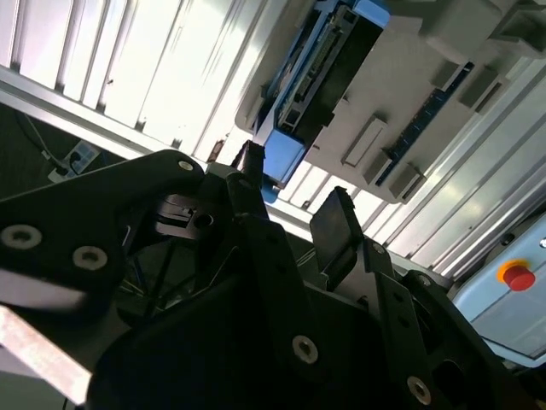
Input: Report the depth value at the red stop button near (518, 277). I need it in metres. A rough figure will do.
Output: roughly 0.38 m
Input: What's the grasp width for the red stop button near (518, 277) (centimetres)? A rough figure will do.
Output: roughly 3 cm
